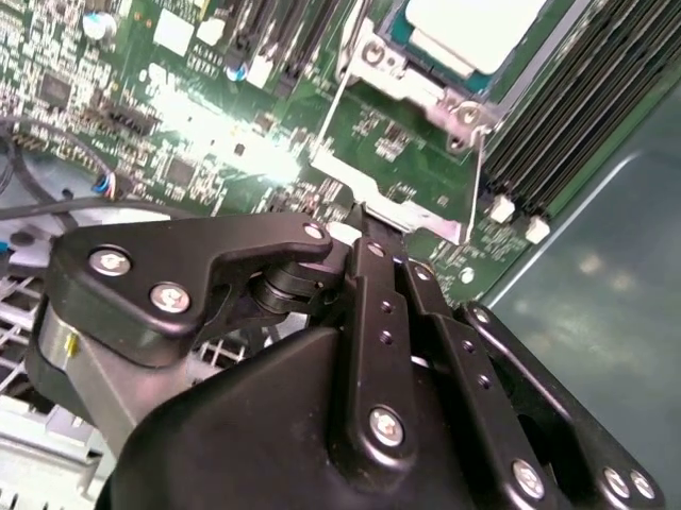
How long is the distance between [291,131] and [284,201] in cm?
3.2

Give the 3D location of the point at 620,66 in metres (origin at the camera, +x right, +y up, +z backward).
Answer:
(0.113, 0.075, -0.167)

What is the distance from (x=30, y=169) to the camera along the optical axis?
203 millimetres

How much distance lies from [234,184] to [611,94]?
0.541 feet

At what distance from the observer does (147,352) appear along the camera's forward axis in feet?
0.218

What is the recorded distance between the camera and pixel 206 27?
14.5 cm

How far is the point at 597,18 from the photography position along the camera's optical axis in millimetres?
160

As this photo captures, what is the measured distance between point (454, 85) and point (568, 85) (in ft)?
0.157

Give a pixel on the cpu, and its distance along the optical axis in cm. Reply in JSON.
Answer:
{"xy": [479, 26], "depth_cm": 15.5}

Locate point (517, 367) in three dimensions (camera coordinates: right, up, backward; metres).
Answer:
(0.044, -0.028, -0.104)

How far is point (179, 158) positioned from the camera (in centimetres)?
18.9

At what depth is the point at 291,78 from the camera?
15.7cm

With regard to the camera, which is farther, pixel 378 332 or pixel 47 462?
pixel 47 462

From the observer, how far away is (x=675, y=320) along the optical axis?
0.642 ft

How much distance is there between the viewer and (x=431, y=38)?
0.158 metres

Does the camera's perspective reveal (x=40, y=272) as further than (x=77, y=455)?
Yes

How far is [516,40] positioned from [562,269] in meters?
0.098

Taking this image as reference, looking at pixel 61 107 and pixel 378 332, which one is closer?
pixel 378 332
